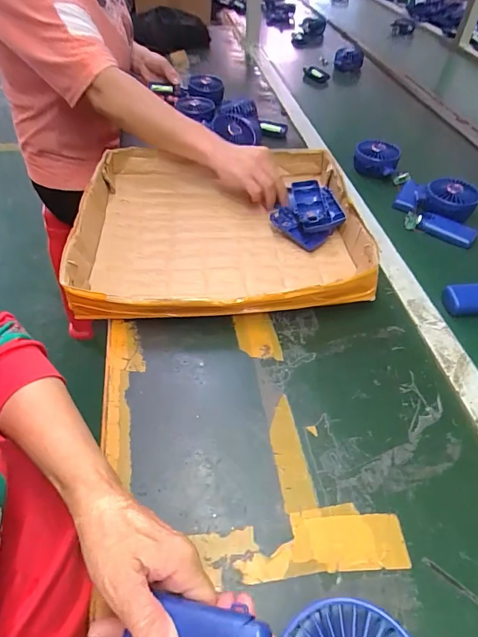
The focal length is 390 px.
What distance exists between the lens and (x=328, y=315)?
20.47 inches

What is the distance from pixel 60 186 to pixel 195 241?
1.662 ft

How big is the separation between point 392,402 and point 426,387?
5.1 centimetres

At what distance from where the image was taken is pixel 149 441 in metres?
0.40

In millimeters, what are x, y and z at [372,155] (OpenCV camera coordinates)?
(258, -314, 750)

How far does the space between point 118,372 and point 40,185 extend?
736mm

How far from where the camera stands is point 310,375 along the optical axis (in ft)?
1.50

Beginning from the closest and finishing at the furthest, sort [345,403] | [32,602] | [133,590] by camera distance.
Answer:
1. [133,590]
2. [32,602]
3. [345,403]

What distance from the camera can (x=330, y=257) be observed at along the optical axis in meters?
0.59

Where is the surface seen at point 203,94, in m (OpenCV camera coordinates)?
(-0.080, -0.507, 0.901)

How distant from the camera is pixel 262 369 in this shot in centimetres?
46.2

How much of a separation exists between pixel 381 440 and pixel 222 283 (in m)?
0.29

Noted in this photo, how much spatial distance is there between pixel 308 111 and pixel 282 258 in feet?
2.73

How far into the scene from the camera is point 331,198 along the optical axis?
632 mm

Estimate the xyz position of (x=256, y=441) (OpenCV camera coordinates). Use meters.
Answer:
(0.019, 0.131, 0.406)

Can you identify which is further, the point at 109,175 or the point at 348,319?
the point at 109,175

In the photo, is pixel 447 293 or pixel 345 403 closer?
pixel 345 403

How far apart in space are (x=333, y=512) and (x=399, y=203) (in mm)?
543

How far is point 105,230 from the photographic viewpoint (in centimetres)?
62.7

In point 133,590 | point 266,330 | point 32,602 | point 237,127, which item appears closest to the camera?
point 133,590

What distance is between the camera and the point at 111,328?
494mm

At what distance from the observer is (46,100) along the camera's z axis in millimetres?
794

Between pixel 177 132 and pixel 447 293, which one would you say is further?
pixel 177 132
